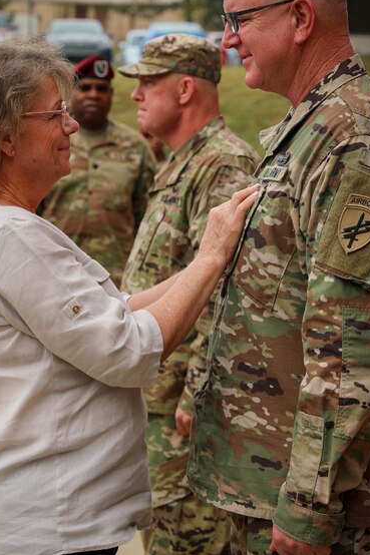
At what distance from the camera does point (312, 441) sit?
5.58 ft

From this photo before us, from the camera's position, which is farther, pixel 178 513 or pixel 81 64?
pixel 81 64

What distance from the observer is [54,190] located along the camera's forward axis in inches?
189

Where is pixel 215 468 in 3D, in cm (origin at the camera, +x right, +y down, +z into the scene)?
(6, 40, 198)

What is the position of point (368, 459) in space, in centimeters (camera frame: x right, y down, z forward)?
(33, 33, 173)

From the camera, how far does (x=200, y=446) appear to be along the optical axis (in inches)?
79.4

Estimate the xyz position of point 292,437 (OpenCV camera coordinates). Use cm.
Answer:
(21, 31, 183)

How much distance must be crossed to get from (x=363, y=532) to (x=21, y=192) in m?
0.92

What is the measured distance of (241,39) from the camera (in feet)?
6.37

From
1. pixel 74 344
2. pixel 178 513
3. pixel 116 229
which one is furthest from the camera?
pixel 116 229

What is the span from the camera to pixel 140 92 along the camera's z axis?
3234 mm

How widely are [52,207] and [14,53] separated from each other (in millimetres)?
3076

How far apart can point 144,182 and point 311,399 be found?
3.33 meters

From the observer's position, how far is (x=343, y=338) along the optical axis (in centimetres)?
167

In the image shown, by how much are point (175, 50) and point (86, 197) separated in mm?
1757

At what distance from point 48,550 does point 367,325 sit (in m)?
0.69

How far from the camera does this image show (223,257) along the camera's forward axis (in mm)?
1875

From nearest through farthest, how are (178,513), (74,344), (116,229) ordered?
(74,344) → (178,513) → (116,229)

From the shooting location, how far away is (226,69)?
402 inches

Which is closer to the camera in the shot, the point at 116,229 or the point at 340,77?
the point at 340,77

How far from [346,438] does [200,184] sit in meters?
1.39

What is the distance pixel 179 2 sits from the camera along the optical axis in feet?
39.9

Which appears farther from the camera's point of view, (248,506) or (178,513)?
(178,513)
